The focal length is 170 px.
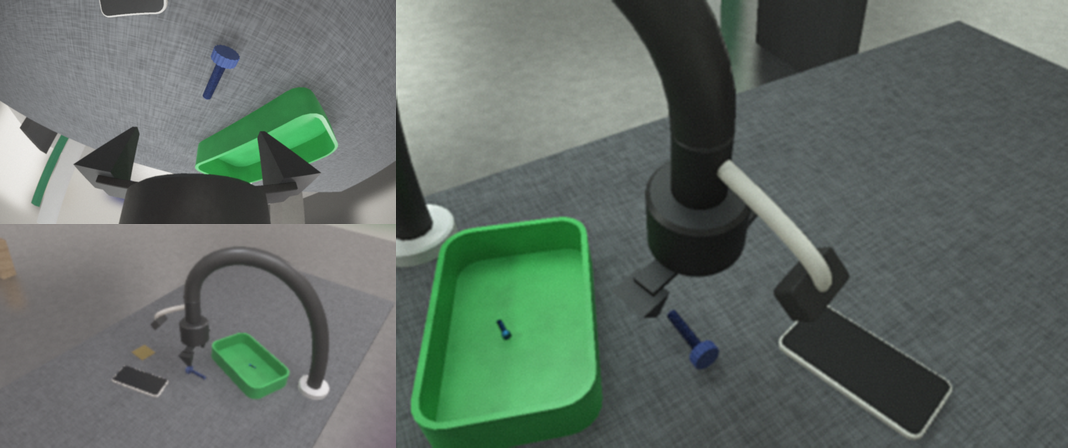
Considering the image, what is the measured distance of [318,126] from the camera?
244mm

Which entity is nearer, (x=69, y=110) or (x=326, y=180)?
(x=69, y=110)

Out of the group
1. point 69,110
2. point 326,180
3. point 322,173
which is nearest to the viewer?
point 69,110

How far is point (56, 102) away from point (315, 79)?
499 mm

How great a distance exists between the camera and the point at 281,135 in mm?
275

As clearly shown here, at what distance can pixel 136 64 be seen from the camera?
7.99 inches

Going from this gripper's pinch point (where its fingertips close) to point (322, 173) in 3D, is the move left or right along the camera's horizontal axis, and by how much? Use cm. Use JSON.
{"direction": "right", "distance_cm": 40.1}

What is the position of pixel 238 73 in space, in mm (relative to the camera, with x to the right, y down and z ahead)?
(49, -47, 197)

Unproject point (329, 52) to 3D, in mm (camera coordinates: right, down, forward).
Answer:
(157, -72, 149)

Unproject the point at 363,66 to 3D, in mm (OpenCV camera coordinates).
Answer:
(230, -63, 145)

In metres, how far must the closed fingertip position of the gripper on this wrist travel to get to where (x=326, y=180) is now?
0.642

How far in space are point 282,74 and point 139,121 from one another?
0.253 m

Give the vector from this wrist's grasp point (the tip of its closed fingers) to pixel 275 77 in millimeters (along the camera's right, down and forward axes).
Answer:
(97, -61, 55)

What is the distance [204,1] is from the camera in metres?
0.137

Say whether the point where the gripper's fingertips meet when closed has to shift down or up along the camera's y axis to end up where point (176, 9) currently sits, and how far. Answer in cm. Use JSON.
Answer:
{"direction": "up", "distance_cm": 12.1}

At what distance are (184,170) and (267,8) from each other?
43.6cm

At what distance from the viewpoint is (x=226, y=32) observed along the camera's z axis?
160 mm

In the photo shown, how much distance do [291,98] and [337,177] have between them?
557mm

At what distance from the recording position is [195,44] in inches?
6.87

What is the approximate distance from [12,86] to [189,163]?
0.586 meters

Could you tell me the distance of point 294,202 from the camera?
1.735m

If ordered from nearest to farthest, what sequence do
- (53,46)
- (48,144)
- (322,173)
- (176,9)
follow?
(176,9)
(53,46)
(322,173)
(48,144)

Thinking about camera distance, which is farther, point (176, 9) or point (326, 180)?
point (326, 180)

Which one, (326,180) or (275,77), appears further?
(326,180)

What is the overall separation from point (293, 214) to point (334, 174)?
5.860 ft

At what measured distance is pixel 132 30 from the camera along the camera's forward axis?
0.166 metres

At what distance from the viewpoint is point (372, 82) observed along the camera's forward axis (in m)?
0.156
